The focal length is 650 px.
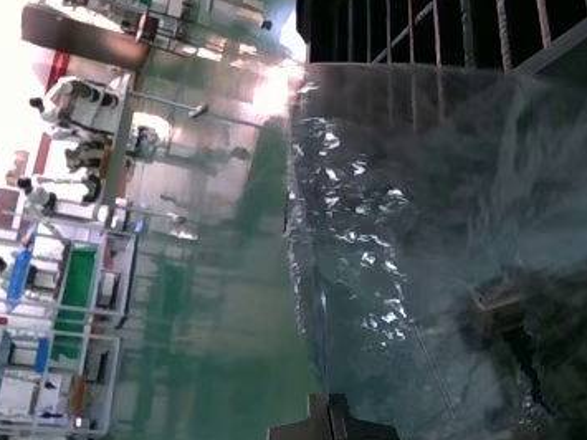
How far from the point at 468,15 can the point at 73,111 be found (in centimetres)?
470.9

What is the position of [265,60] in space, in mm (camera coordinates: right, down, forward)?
(-184, -1051, 4220)

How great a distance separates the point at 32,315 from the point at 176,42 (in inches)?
131.14

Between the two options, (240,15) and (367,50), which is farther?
(240,15)

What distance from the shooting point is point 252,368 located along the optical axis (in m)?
3.361

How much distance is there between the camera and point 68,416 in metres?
6.683

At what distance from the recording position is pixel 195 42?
6.417 meters

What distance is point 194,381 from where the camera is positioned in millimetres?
4267

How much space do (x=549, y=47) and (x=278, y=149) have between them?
3256 millimetres

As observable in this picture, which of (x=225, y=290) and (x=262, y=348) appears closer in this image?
(x=262, y=348)

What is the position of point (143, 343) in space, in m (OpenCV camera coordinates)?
(-1.378, 1.122, 6.056)

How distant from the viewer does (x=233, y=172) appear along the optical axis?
4.383m

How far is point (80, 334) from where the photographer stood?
6.685m

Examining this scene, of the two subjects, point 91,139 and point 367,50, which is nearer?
point 367,50

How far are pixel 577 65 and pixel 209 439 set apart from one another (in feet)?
12.067

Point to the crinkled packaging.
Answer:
(440, 215)

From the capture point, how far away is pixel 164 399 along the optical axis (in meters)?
4.905

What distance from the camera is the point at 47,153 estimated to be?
8.122 meters
